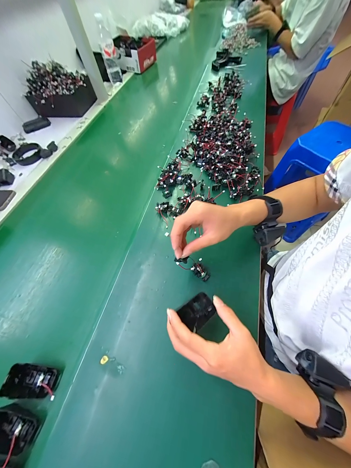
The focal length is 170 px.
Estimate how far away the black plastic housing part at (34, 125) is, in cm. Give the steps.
Edges: (23, 129), (48, 119)
Actual size ~ 11.7 cm
Size in the image = sqrt((48 - 23)**2 + (129 - 119)**2) = 27 px
Depth = focal length * actual size / size in the image = 170 * 11.7 / 27 = 73.7 cm
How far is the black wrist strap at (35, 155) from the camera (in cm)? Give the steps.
Edges: (13, 159), (55, 143)
Actual size ~ 16.2 cm
Size in the image = sqrt((55 - 13)**2 + (159 - 143)**2) = 45 px
Depth = focal length * actual size / size in the image = 170 * 16.2 / 45 = 61.2 cm
